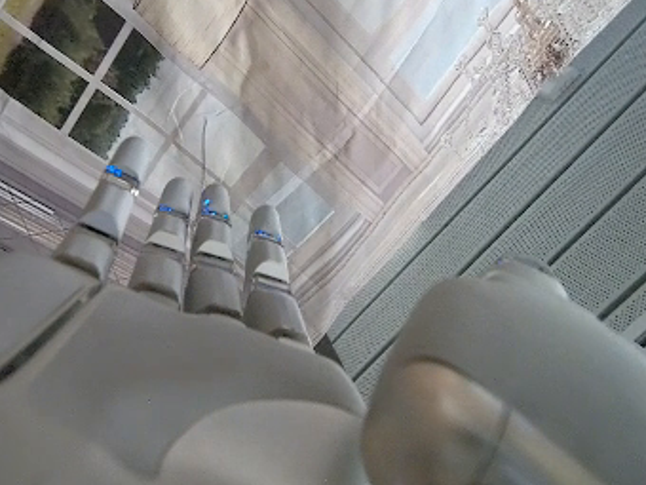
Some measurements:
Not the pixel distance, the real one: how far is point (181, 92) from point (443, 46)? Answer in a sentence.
A string stretched from point (181, 92) to point (443, 46) would measure 0.36 metres.
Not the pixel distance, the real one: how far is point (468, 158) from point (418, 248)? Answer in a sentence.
A string stretched from point (468, 158) to point (418, 248) would measure 1.02 metres.
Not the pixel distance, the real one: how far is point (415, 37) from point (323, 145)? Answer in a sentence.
A string stretched from point (415, 37) to point (323, 145) would measure 0.17 metres.
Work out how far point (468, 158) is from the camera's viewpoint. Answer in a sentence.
The depth of point (468, 158) is 0.71 metres.
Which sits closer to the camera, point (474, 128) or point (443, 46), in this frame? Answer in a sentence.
Between point (474, 128) and point (443, 46), the lens is nearest to point (443, 46).
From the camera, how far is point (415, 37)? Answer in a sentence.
Point (415, 37) lies at roughly 0.56 metres from the camera.
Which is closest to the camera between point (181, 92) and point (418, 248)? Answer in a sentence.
Of point (181, 92) and point (418, 248), the one in front from the camera's view is point (181, 92).
